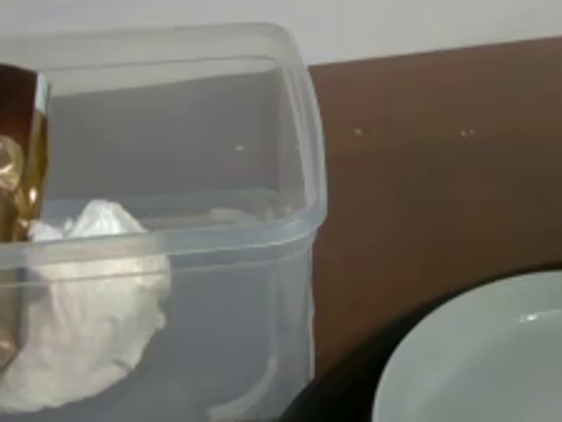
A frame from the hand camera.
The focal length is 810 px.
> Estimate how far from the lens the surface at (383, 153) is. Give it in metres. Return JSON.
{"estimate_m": 0.513}
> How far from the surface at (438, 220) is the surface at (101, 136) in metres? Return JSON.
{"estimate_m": 0.187}
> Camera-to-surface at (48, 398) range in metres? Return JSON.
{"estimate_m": 0.297}
